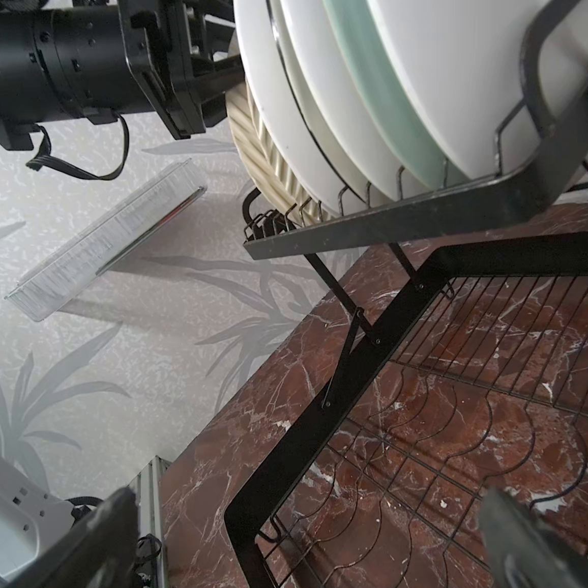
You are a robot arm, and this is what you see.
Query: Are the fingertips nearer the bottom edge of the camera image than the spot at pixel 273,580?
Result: no
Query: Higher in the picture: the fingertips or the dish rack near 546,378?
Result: the dish rack near 546,378
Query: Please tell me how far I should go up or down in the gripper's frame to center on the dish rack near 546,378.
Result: 111 mm down
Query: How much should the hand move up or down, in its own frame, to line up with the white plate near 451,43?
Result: 109 mm up
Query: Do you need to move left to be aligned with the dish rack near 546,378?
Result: no
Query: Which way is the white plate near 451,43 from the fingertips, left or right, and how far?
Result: 44 mm to the right
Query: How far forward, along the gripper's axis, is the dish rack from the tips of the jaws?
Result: 199 mm
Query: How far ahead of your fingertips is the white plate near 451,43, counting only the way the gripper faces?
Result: 68 mm
